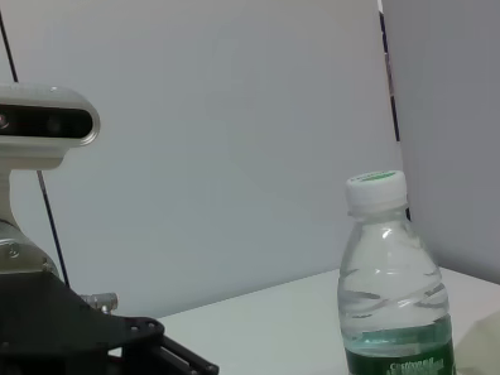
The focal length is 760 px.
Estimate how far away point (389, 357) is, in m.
0.416
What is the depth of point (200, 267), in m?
0.851
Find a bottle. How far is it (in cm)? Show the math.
Pixel: (393, 296)
Edge pixels: (342, 335), (450, 321)
Span in pixels = sqrt((450 - 342)**2 + (335 - 321)**2) = 109 px
Actual span ~ 5.7 cm
Depth = focal length * actual span / span in pixels = 760 * 5.7 / 109 = 39.7 cm
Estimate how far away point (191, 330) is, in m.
0.776
